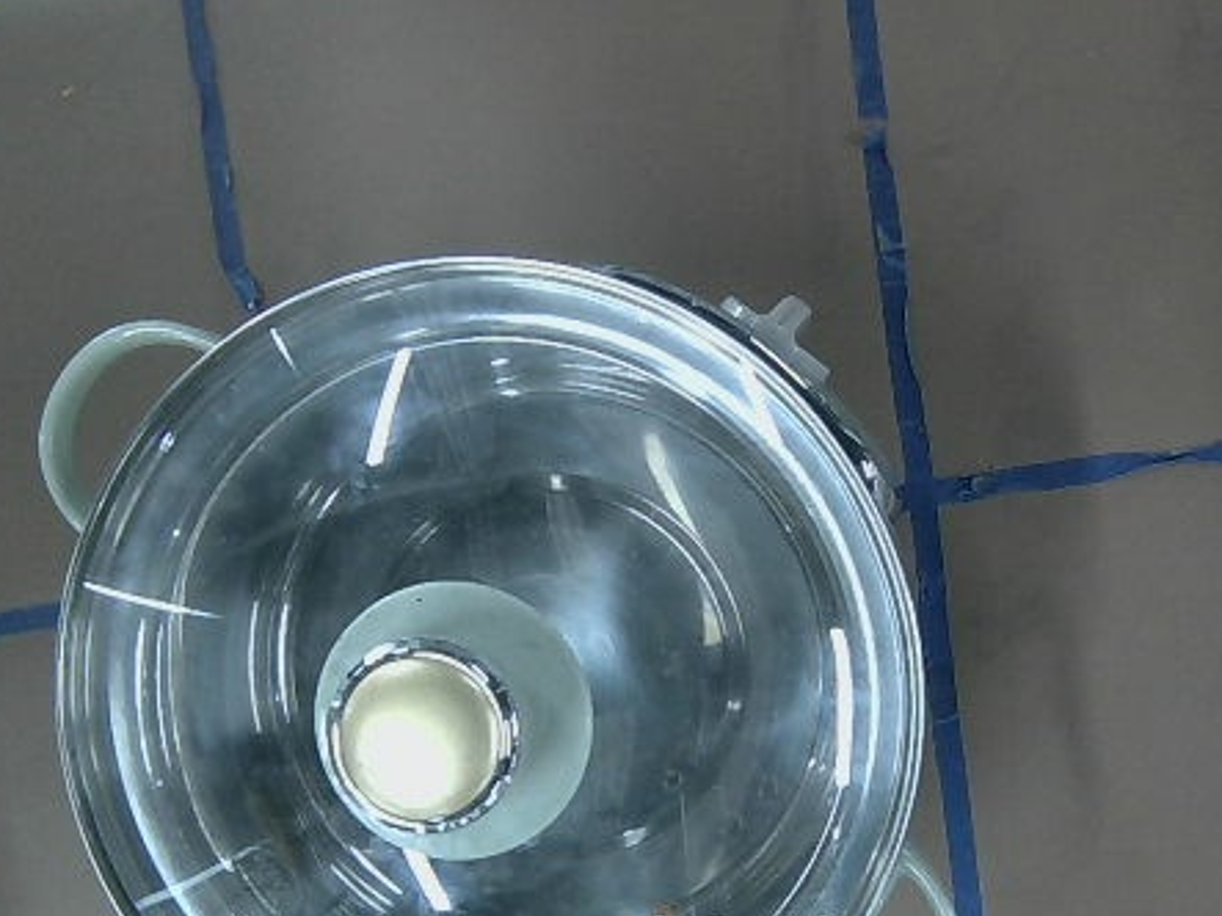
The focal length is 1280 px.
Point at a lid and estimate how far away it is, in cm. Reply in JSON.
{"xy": [660, 547], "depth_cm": 36.6}
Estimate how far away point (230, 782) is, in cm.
37.5
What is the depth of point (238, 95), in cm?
47.2
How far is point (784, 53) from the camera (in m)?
0.46
